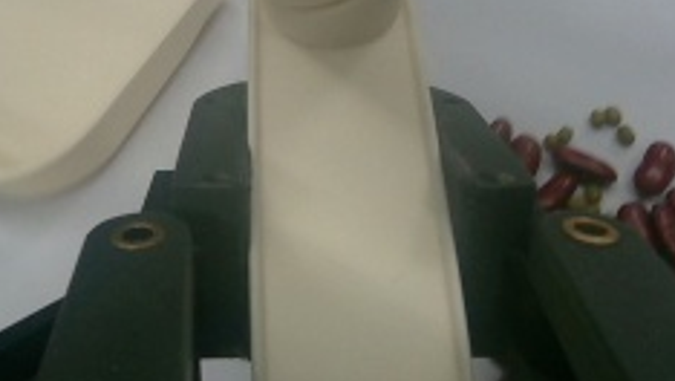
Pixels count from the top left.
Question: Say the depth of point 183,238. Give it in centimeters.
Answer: 7.3

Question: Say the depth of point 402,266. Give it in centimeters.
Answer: 8.0

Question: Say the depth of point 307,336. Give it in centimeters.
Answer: 7.5

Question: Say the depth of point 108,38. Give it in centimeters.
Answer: 22.2

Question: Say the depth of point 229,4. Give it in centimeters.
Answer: 22.4

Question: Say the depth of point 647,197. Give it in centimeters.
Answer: 16.6

